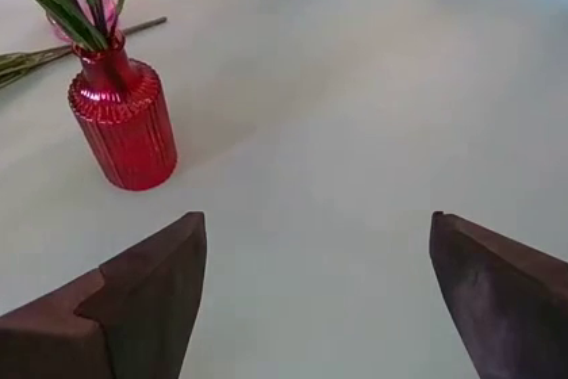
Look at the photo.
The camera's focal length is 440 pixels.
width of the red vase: 5.5 centimetres
